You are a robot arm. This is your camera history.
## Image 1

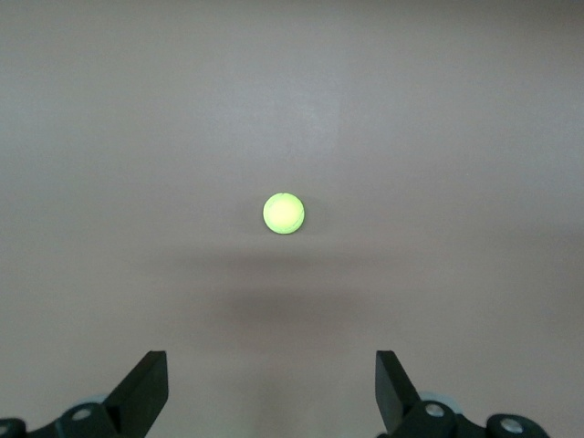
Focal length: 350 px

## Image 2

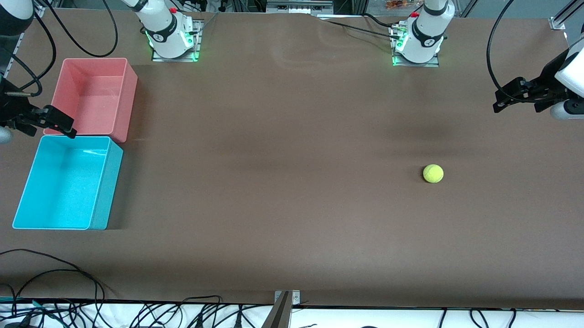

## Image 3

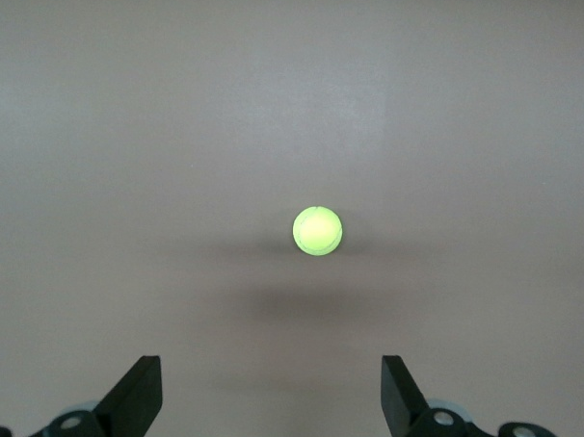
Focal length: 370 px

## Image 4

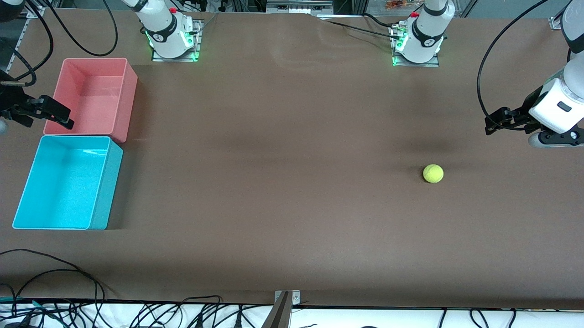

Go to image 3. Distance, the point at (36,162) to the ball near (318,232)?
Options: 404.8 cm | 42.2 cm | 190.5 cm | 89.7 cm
42.2 cm

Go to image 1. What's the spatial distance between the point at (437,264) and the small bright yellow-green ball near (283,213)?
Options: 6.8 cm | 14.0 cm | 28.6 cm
28.6 cm

